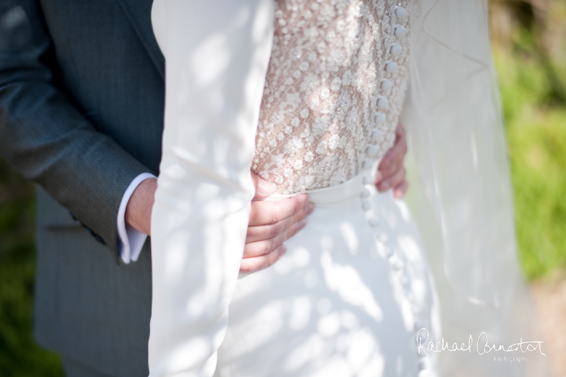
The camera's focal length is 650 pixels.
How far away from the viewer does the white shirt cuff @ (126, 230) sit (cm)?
Roughly 70.7 cm.
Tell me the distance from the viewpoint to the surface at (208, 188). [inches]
The depth is 21.0 in.
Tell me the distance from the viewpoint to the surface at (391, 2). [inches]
It's 24.1 in away.
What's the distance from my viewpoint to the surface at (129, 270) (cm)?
The camera is 76.5 cm from the surface at (129, 270).
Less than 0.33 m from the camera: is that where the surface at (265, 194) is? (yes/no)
No.
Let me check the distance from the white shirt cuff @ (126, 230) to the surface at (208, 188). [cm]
Around 20.9 cm.
